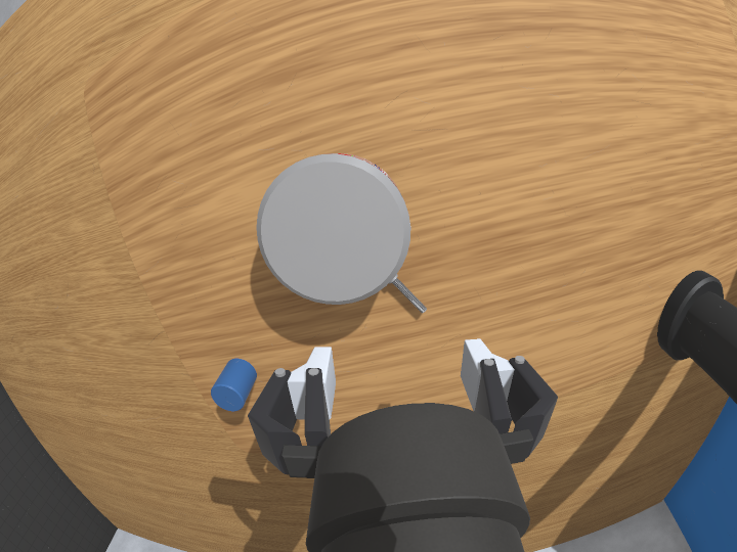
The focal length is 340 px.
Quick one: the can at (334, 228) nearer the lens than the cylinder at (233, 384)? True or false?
true

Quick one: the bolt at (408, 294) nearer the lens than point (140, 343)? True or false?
true

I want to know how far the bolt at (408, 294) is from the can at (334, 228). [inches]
It comes to 2.9 inches.

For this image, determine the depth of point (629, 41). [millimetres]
About 148 millimetres from the camera.

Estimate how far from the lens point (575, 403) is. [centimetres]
Roughly 26.5 centimetres.

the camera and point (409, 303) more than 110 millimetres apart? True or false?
true

